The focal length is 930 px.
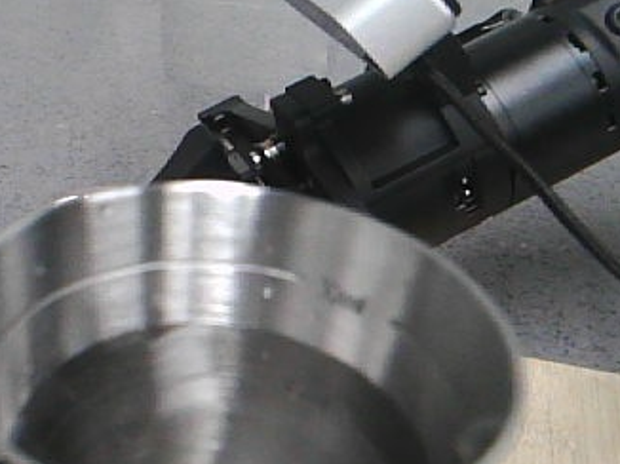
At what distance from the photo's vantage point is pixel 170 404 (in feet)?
0.343

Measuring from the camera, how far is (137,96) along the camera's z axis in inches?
23.76

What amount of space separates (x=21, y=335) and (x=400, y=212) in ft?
0.709

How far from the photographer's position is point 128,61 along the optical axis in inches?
25.86

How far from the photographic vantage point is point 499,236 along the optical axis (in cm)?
47.9

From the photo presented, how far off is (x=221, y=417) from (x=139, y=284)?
0.060 feet

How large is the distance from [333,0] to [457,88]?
6.4 cm

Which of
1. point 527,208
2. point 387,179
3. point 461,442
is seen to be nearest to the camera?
point 461,442

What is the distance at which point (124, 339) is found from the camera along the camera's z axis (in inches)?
3.96

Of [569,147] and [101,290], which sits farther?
[569,147]

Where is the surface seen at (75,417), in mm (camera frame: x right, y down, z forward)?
(-25, 20, 99)

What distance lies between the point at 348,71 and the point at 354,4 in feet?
1.387

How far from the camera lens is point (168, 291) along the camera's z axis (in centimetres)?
10.1

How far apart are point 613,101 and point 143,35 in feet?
1.533

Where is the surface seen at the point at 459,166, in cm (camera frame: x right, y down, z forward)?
(4.6, -2.1, 30.0)

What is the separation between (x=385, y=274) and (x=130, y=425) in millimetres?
32

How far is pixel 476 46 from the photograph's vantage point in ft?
1.040

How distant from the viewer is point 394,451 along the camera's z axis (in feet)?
0.332

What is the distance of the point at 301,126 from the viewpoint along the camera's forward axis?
11.56 inches

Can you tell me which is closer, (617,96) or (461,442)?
(461,442)

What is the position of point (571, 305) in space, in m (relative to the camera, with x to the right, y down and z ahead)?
(0.114, 0.032, 0.432)

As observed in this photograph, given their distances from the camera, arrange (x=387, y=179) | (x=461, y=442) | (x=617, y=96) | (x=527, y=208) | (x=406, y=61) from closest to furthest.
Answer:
(x=461, y=442) → (x=406, y=61) → (x=387, y=179) → (x=617, y=96) → (x=527, y=208)

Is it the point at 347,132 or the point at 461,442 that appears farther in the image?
the point at 347,132
